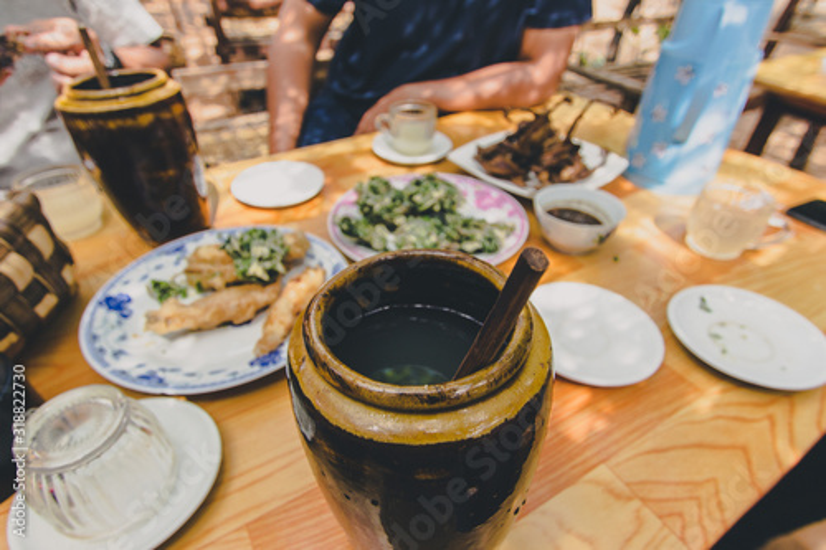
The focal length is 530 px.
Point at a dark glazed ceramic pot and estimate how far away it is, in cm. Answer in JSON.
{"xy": [141, 151], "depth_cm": 50.3}
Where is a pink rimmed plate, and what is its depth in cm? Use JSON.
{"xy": [471, 207], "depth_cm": 66.1}
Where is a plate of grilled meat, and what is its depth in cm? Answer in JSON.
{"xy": [537, 159], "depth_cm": 71.3}
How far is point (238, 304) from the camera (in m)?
0.493
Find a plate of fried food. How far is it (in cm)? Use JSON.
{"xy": [205, 309], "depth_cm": 48.4}
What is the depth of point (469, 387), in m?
0.243
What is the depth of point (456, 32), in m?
1.018
